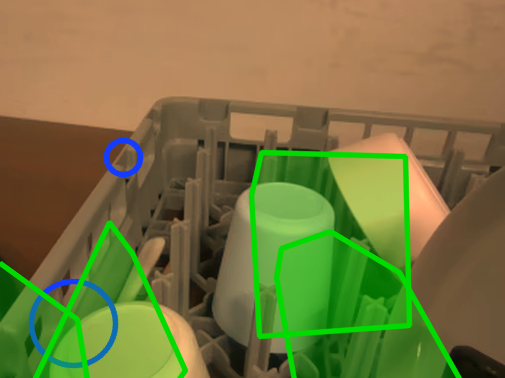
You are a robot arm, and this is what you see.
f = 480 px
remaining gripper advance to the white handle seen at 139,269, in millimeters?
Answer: About 220 mm.
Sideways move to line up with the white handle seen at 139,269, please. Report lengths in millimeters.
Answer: 49 mm to the left.
